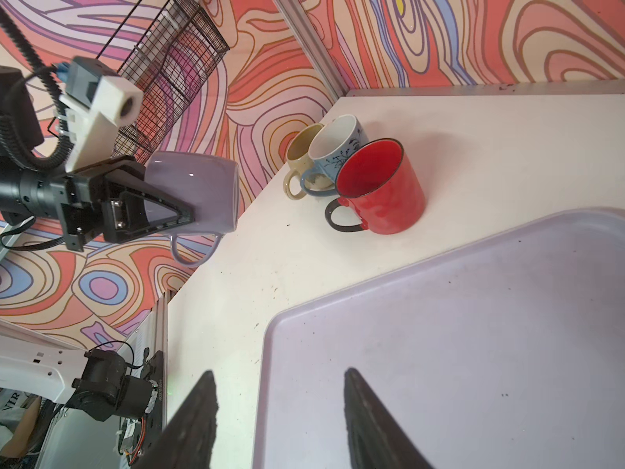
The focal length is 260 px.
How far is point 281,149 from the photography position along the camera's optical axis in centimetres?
73.9

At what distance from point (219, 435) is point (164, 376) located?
22.7cm

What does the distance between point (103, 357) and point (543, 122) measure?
71.2 cm

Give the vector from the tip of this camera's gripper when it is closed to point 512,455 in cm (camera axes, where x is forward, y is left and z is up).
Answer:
(11.4, -15.3, -9.5)

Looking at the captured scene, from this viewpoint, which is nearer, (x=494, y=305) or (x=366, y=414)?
(x=366, y=414)

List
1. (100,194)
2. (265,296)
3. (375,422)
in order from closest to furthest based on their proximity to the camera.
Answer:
(375,422), (100,194), (265,296)

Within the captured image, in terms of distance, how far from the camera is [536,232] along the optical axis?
0.276 metres

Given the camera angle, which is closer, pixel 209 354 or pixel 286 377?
pixel 286 377

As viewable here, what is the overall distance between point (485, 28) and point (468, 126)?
0.393 ft

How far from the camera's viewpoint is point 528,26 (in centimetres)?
35.7

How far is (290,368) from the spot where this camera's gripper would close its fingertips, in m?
0.277

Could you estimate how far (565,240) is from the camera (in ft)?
0.856

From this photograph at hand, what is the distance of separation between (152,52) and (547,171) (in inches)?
25.83

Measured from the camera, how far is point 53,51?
43.5 centimetres

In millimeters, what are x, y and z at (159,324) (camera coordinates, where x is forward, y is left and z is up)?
(636, 402, -221)

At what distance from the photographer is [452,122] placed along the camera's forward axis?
42.0 centimetres

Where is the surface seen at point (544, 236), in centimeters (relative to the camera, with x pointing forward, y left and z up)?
(27.1, -20.6, -0.2)

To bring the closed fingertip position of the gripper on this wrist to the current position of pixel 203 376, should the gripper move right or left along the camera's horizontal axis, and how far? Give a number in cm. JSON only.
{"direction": "left", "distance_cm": 2.2}

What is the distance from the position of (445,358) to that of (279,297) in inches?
9.80

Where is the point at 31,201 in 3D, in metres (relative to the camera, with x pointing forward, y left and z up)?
(0.208, 0.263, 0.029)

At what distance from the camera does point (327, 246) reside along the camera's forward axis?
0.432 m

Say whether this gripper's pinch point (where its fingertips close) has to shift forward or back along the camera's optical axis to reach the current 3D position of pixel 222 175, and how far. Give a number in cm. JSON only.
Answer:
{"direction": "forward", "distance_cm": 16.2}

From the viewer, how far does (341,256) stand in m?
0.403

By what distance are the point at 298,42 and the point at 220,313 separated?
0.634 m

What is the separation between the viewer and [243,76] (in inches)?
24.57

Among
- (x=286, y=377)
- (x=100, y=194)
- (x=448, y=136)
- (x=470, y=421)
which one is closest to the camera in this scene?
(x=100, y=194)

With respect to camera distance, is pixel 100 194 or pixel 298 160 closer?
pixel 100 194
